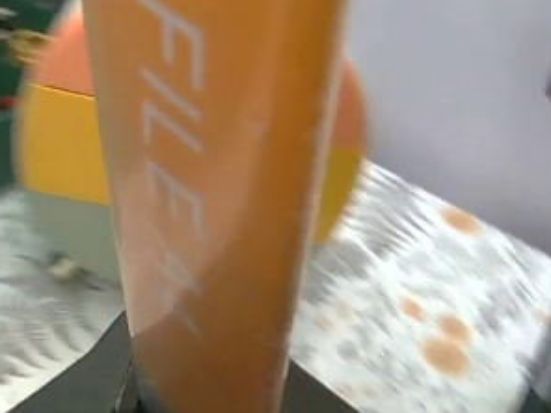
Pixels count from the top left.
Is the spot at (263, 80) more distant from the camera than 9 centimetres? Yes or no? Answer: No
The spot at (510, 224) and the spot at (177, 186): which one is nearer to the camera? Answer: The spot at (177, 186)
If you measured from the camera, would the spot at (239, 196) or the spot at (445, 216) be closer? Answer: The spot at (239, 196)
